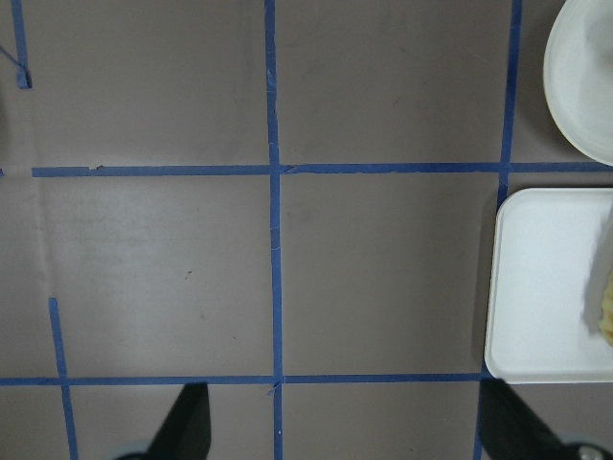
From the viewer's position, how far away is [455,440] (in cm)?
53.4

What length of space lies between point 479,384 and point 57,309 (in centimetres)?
48.6

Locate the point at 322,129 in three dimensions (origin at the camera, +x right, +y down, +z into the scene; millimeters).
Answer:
(14, -102, 454)

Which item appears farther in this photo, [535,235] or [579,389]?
[579,389]

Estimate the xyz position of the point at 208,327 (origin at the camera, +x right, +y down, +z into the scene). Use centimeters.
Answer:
(-11.2, 10.9, 49.9)

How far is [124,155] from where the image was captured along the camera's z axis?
458 millimetres

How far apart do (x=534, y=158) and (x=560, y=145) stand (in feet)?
0.095

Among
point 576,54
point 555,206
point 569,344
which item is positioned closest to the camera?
point 576,54

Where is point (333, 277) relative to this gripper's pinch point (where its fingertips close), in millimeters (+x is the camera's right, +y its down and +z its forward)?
(16, -6, 328)

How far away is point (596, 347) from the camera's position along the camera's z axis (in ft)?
1.661

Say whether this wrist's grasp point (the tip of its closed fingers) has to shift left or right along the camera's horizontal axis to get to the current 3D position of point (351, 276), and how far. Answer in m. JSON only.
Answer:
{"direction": "right", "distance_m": 0.035}

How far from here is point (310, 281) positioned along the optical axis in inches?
19.25

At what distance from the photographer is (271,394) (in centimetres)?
51.8

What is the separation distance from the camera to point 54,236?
0.475m

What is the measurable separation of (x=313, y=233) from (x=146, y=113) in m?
0.210

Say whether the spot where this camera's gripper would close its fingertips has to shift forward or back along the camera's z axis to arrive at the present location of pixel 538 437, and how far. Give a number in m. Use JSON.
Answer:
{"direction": "back", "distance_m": 0.050}

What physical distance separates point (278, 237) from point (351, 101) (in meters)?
0.160

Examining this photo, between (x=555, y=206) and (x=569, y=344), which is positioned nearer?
(x=555, y=206)

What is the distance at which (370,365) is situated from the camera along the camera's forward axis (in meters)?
0.511

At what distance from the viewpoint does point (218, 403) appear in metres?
0.520

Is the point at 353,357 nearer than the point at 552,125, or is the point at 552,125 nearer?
the point at 552,125

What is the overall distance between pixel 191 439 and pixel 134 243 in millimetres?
388

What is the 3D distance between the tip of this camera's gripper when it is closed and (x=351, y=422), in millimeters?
406

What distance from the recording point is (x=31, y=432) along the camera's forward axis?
0.526 meters

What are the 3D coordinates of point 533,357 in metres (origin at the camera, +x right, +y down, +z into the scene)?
(0.257, 0.146, 0.509)

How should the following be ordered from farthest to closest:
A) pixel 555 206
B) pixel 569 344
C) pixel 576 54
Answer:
pixel 569 344
pixel 555 206
pixel 576 54

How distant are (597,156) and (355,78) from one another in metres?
0.249
